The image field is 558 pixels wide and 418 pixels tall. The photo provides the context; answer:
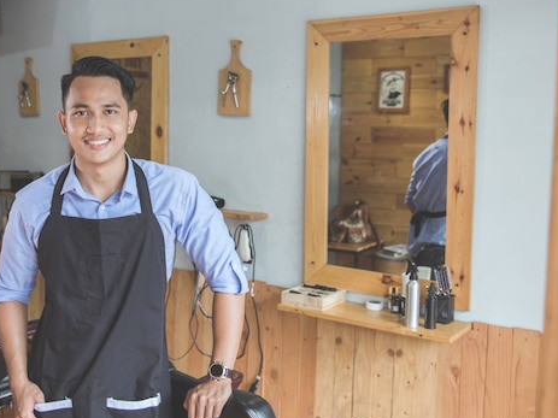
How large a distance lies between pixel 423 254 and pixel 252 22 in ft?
4.03

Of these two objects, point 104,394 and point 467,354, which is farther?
point 467,354

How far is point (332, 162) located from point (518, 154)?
74 centimetres

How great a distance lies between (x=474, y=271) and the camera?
249 cm

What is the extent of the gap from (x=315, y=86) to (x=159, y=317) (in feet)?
4.75

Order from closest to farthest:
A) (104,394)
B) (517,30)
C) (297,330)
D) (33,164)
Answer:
(104,394), (517,30), (297,330), (33,164)

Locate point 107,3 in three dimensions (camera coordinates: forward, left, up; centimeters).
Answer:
(348, 85, 103)

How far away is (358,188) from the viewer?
109 inches

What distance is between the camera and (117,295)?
1.60 metres

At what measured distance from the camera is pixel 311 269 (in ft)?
9.45

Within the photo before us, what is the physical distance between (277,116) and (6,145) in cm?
194

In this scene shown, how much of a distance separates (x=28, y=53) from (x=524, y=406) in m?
3.12

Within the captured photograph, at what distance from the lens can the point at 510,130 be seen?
2.38m

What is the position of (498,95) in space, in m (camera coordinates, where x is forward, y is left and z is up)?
(2.39, -0.74, 0.38)

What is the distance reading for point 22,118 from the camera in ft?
13.0

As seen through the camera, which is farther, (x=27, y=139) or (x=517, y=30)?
(x=27, y=139)

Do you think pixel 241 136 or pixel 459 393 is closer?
pixel 459 393

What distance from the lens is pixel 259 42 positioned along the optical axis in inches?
117

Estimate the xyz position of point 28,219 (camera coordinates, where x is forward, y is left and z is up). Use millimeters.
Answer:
(1662, 602, -26)

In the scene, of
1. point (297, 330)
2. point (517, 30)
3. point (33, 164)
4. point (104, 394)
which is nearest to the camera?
point (104, 394)

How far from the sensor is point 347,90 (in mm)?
2730

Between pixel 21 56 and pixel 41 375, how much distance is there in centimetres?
278

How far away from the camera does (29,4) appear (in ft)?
12.7
